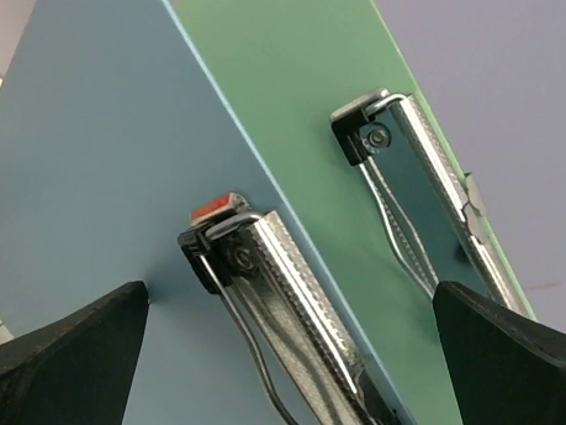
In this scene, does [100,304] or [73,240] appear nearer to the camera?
[100,304]

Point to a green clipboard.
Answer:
(302, 67)

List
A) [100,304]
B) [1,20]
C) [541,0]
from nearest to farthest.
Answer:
[100,304]
[541,0]
[1,20]

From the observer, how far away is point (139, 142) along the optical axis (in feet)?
0.399

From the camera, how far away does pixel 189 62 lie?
99 mm

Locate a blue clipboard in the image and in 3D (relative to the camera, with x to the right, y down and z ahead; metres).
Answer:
(106, 203), at (-0.053, -0.003, 0.146)

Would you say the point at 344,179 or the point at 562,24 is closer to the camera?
the point at 344,179

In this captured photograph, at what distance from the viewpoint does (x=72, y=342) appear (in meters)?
0.101

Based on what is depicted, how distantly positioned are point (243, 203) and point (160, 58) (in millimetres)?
35

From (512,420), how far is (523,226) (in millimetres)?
309

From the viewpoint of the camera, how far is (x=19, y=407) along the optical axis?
0.082 meters

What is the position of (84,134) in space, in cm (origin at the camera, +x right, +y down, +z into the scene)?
(-5.5, -2.2, 13.6)

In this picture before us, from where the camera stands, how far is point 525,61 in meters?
0.270

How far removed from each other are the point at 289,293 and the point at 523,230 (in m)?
0.334

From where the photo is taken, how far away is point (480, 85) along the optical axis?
11.41 inches

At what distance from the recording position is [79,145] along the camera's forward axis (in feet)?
0.461

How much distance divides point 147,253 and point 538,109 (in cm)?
25.6

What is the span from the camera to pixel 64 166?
15.2 centimetres

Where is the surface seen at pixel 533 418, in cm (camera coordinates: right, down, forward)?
(4.6, 3.8, 8.7)
